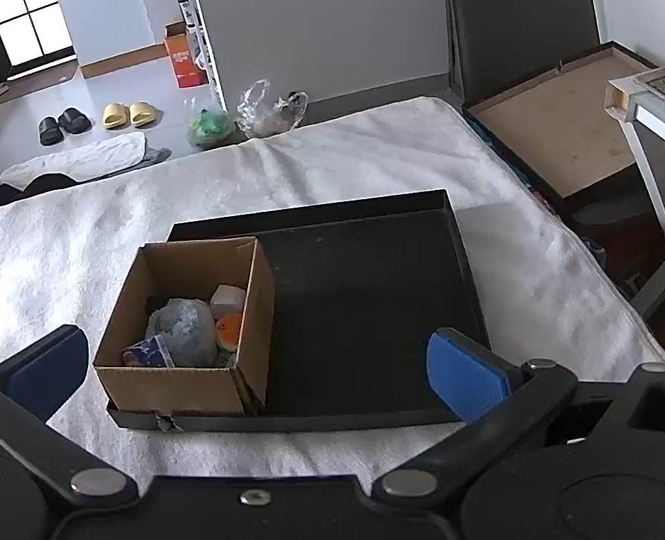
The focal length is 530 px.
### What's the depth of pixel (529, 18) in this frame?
Roughly 95.2 cm.

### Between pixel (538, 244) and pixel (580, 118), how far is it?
Roughly 35.0 cm.

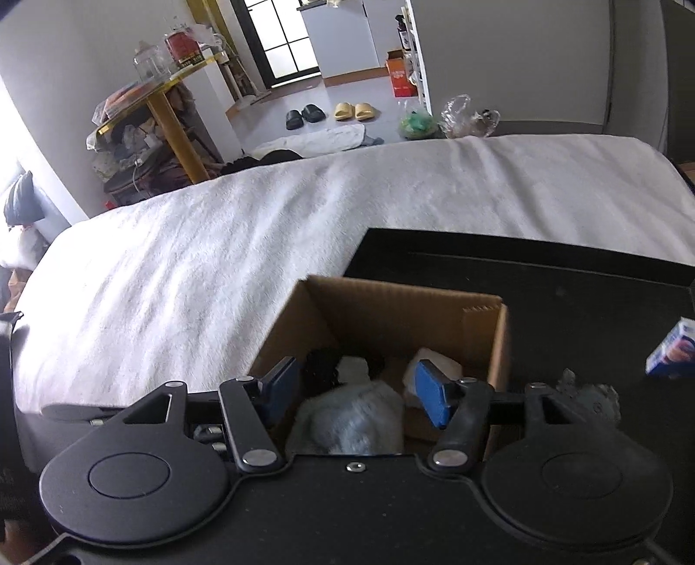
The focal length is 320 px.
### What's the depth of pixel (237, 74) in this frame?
Roughly 237.3 cm.

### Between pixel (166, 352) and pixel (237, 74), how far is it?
Roughly 299.0 cm.

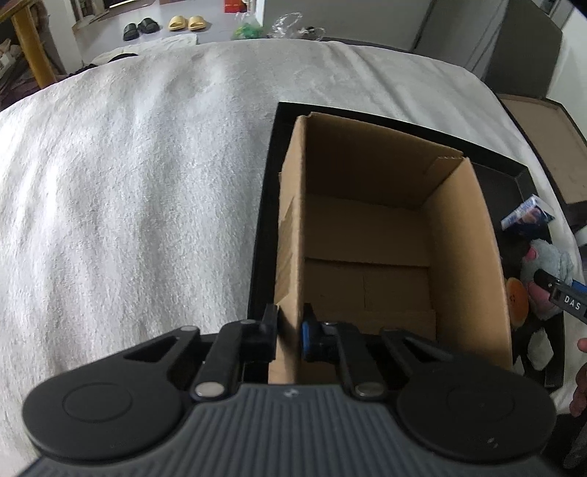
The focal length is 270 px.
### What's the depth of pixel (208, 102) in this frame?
Roughly 31.4 cm.

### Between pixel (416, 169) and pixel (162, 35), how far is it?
Roughly 175.3 cm.

